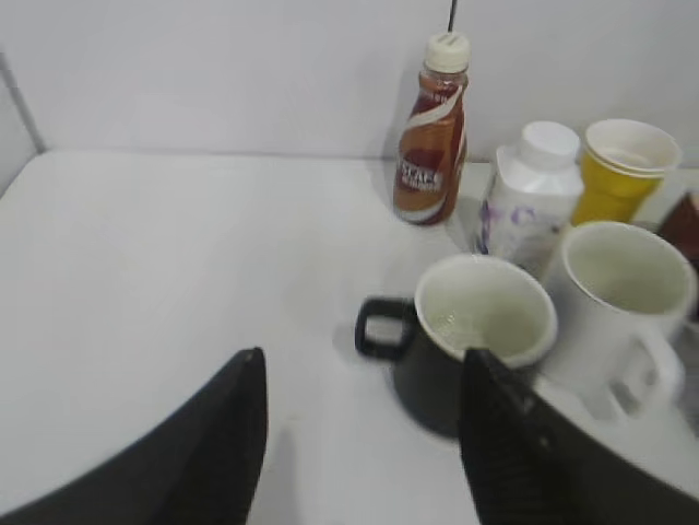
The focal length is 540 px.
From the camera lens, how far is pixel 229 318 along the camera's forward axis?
401mm

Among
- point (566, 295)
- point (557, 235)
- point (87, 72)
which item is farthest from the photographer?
point (87, 72)

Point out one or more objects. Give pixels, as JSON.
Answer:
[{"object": "cup", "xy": [469, 345]}]

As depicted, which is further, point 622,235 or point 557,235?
point 557,235

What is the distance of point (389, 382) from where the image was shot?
1.203 ft

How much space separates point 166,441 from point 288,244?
381 mm

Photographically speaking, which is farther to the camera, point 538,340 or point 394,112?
point 394,112

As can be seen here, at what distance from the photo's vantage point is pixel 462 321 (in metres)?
0.367

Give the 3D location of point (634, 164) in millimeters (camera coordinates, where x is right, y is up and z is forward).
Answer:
(225, 63, 429)

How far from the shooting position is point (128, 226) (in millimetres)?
468

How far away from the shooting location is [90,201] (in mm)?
491

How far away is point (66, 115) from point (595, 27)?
49.0 cm

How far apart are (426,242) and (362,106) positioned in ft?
0.483

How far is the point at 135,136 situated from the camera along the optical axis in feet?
1.758

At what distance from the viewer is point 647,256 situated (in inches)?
13.91

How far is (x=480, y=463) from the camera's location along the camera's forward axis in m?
0.103

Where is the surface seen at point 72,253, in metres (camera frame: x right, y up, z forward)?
(-0.227, -0.007, 0.443)

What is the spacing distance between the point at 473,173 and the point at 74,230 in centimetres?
37.3
